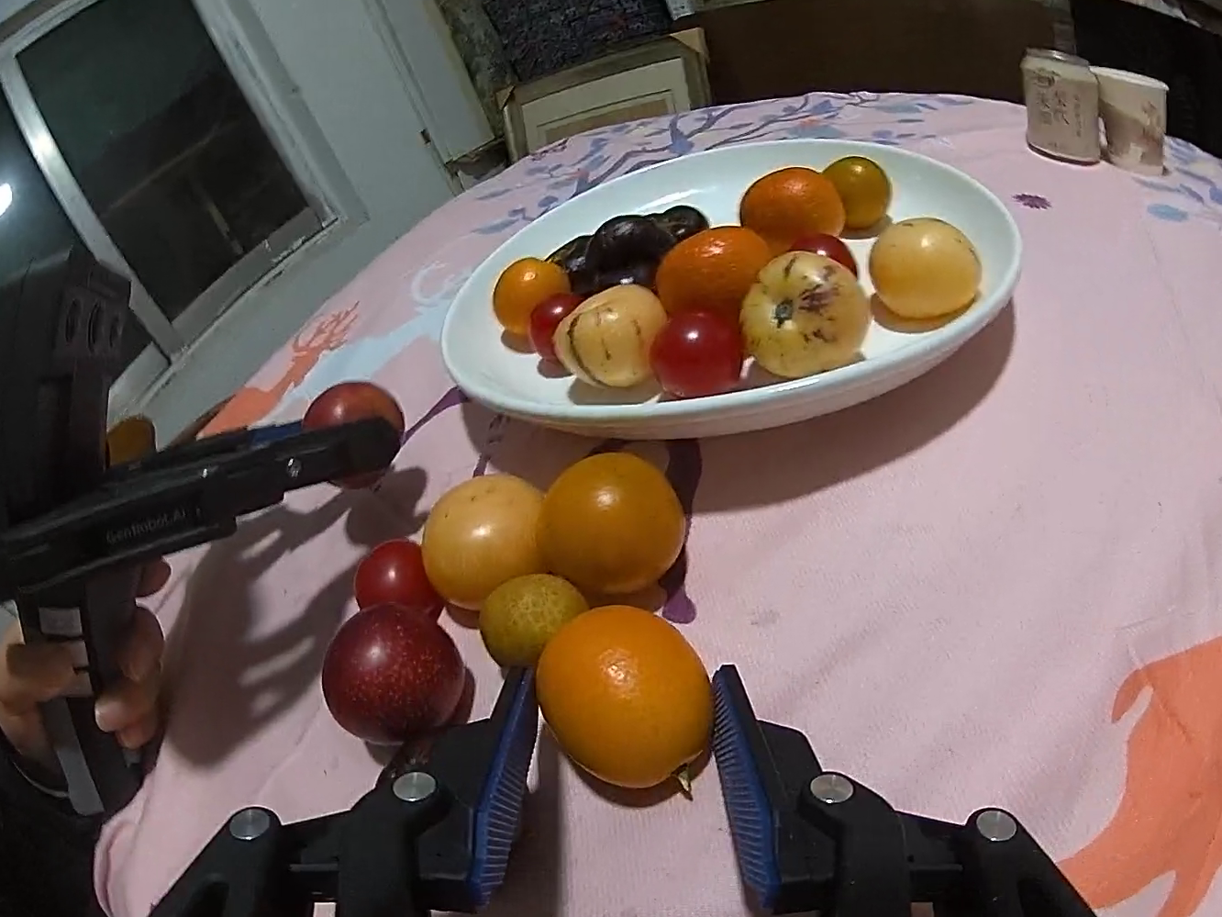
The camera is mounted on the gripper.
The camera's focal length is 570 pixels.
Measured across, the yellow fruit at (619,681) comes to 3.3cm.
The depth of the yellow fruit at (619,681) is 10.7cm.
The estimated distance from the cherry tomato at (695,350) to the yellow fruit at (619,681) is 10.6cm.
